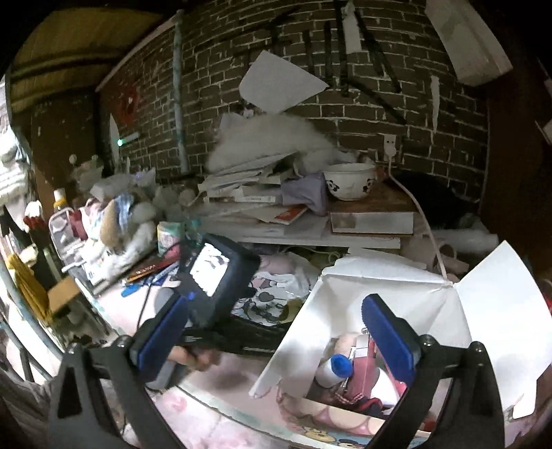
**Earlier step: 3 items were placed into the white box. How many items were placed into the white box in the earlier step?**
In the earlier step, 3 items were placed into the white box.

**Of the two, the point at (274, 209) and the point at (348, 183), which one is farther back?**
point at (274, 209)

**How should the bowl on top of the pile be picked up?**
Grip it gently by the rim and lift it straight up so it doesn't knock over the stack beneath it.

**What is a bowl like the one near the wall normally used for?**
Holding or serving food

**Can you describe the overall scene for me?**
A cluttered table stands in front of a dark brick wall, piled with papers, cloth and assorted household items. An open white box holding several items sits on the table, and another dark gripper-like device with a small screen is in use nearby.

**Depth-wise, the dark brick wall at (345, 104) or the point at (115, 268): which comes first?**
point at (115, 268)

